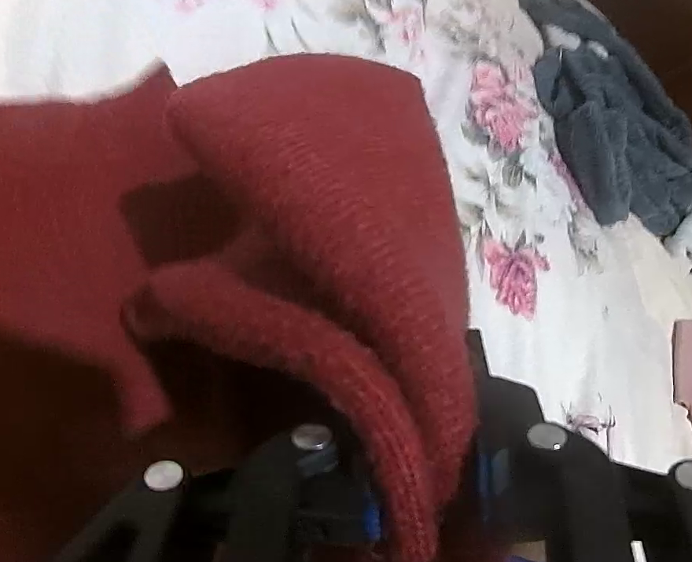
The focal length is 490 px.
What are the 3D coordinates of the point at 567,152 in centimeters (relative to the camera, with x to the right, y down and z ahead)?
(33.9, -19.6, 67.2)

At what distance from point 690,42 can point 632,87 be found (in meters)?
0.597

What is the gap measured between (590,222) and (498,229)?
25.8cm

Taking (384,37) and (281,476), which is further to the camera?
(384,37)

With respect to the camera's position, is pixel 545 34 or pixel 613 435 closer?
pixel 613 435

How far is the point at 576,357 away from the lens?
45.4cm

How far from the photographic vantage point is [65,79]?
0.220 metres

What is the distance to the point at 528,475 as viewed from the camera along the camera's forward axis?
73mm

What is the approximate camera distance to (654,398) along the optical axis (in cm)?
60.2

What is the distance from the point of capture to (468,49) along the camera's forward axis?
1.835ft

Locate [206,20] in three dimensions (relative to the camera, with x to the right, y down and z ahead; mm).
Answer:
(-108, -183, 304)

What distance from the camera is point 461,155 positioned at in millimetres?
477

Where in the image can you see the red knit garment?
[57,262]

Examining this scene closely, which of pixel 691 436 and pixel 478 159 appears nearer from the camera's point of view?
pixel 478 159

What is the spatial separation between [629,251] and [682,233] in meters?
0.235

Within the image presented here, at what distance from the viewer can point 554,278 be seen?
0.486 m

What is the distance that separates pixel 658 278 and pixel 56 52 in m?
0.904

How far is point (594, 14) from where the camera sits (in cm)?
83.4
